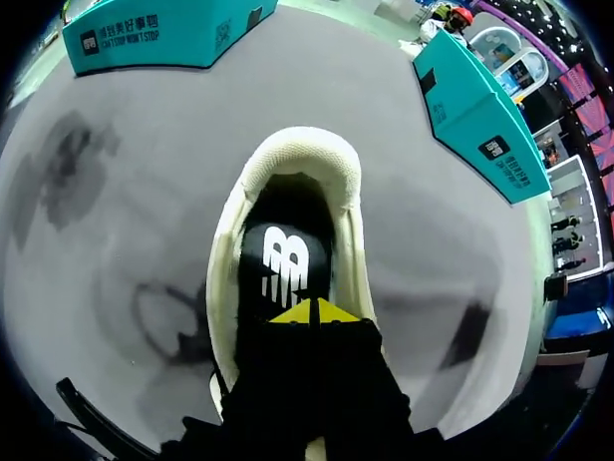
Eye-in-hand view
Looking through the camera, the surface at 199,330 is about 6 inches away.
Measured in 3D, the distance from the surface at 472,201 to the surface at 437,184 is 4 inches.
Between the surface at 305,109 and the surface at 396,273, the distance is 8 inches.
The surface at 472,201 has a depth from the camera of 11 inches.
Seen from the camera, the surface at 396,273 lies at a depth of 8 inches.
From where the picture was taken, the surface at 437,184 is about 10 inches away.
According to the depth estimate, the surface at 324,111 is 9 inches from the camera.
